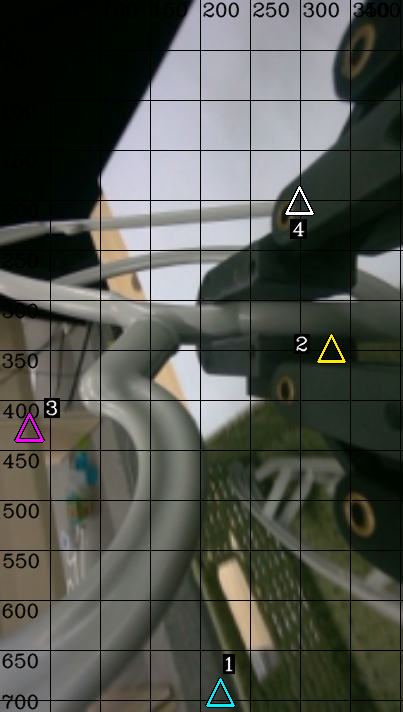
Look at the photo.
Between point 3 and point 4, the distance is 184 centimeters.
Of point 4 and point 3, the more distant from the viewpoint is point 3.
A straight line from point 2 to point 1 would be 175 centimeters long.
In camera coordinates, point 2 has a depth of 8 centimeters.
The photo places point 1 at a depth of 132 centimeters.
